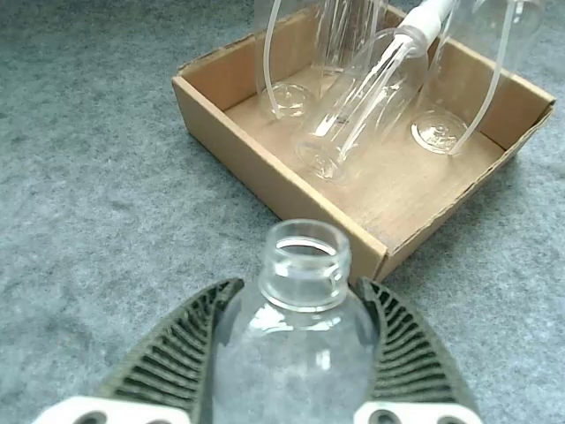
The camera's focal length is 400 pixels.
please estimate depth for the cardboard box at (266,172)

approx. 19.6 cm

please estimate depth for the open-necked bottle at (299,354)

approx. 9.4 cm

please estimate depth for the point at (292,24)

approx. 22.3 cm

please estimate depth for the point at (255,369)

approx. 9.3 cm

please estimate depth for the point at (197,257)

approx. 20.5 cm

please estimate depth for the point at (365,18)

approx. 25.4 cm

